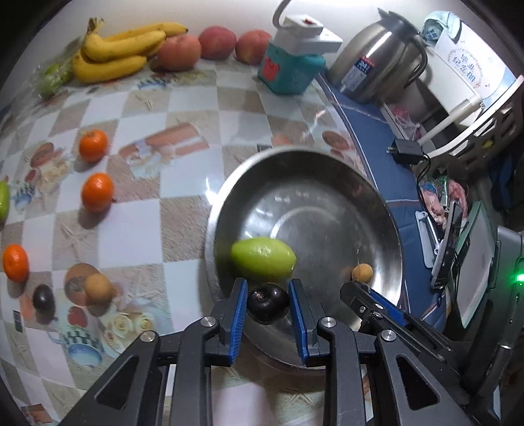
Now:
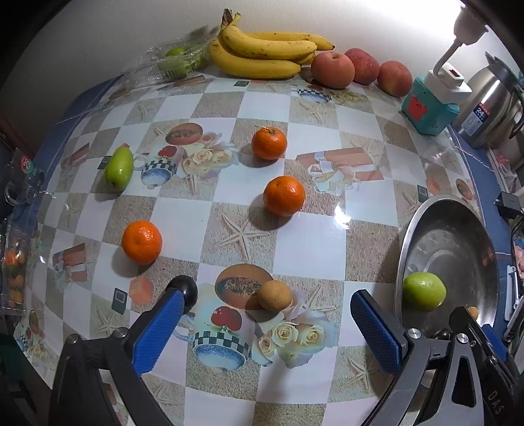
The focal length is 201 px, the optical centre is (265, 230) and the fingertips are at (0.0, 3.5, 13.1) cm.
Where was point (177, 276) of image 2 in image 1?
[38, 286]
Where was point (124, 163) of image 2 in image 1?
[3, 195]
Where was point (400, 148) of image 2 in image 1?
[240, 113]
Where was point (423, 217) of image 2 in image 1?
[249, 175]
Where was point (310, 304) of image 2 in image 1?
[135, 292]
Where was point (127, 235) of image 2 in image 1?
[5, 260]
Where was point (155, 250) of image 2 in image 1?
[23, 268]
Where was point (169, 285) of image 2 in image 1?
[33, 295]
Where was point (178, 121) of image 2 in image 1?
[39, 143]
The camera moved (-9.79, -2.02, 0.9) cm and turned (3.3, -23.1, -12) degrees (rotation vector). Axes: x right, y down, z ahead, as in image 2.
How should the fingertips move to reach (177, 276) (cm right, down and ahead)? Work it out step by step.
Same point in image 1: (38, 286)
Lens distortion: too large to triangulate
Depth by eye ≈ 15.6 cm
Right of the camera ≈ -7.5 cm
Down from the camera ≈ 3.9 cm
From the fingertips = (right, down, depth) - fingertips = (-7.5, 3.9, 15.6) - (0.0, 3.5, 13.1) = (-7.5, 0.4, 2.5) cm
Between the fingers? no
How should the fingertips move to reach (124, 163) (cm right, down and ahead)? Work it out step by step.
Same point in image 1: (3, 195)
Lens distortion: too large to triangulate
Depth by eye ≈ 18.2 cm
Right of the camera ≈ -16.2 cm
Down from the camera ≈ -7.8 cm
From the fingertips = (right, down, depth) - fingertips = (-16.2, -7.8, 18.2) - (0.0, 3.5, 13.1) = (-16.2, -11.3, 5.1) cm
Between the fingers? no
